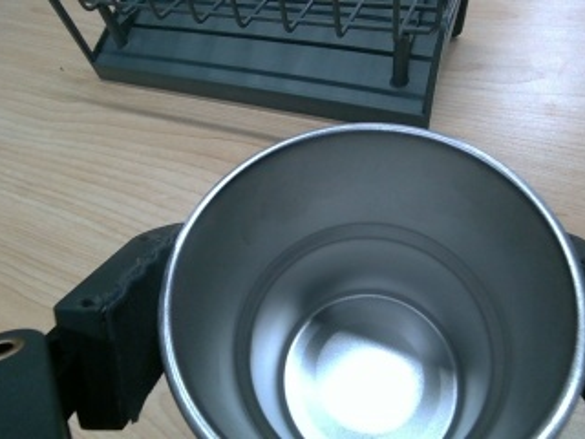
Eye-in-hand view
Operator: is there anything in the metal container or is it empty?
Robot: it looks empty, with its bare bottom showing.
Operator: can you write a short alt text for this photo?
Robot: a robot gripper around a metal cup, with a dark wire rack on a wooden surface behind it.
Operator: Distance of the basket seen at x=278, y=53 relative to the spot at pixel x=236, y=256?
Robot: The distance from the spot at pixel x=236, y=256 to the basket seen at x=278, y=53 is 17.5 cm.
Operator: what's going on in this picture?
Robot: a black gripper has its fingers on either side of a shiny metal cup, seen from above on a light wood surface near a dark rack.
